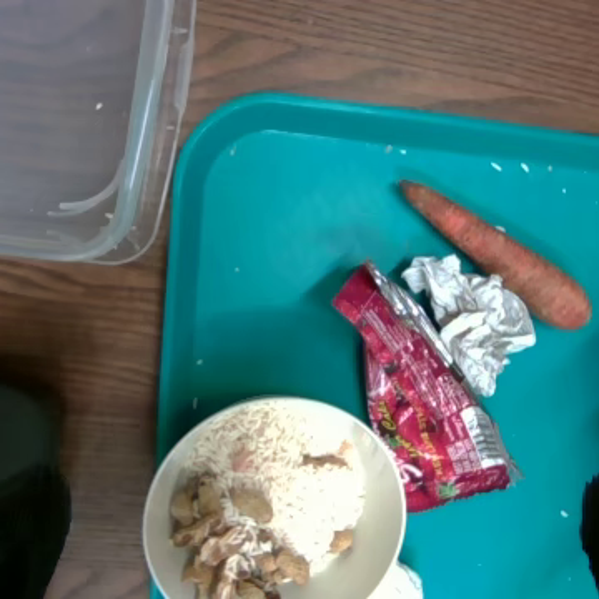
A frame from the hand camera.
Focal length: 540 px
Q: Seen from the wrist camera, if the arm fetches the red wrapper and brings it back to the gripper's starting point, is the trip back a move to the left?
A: yes
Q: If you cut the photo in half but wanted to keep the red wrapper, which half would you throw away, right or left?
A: left
